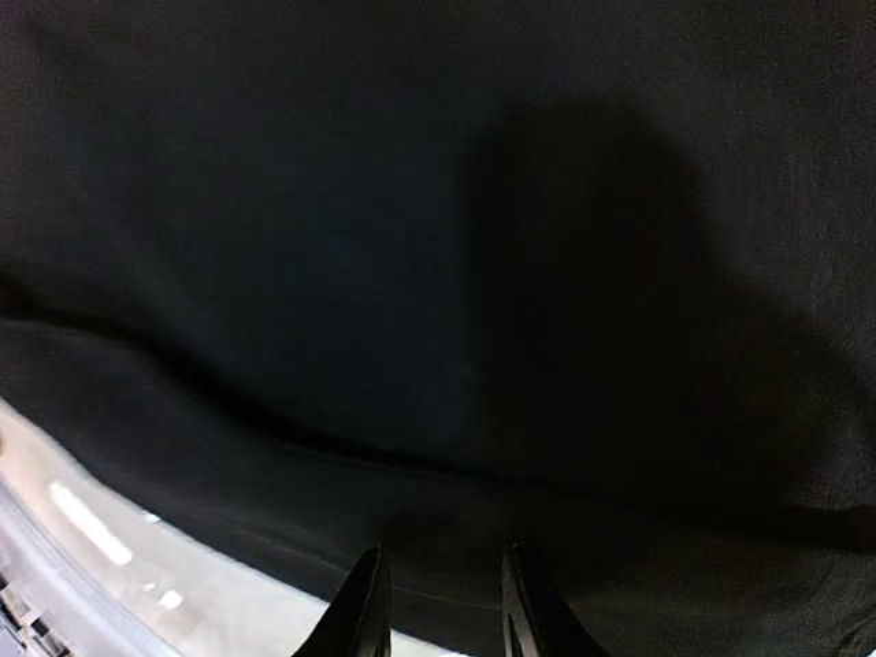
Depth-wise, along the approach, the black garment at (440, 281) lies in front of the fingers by 2 cm.
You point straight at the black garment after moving 0 cm to the left and 6 cm up.
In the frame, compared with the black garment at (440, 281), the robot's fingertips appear lower.
